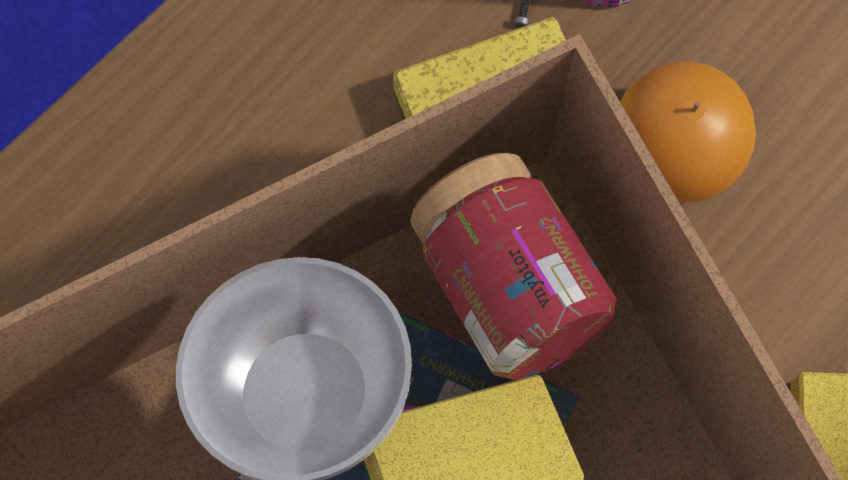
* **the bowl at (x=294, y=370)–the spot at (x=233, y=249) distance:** 68 millimeters.
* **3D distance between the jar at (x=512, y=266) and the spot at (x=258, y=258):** 149 millimeters.
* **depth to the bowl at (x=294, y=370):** 814 millimeters.
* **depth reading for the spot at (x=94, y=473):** 907 millimeters.
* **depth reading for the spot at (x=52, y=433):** 912 millimeters.
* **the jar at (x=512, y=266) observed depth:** 781 millimeters.
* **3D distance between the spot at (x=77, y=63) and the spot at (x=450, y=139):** 1207 millimeters.
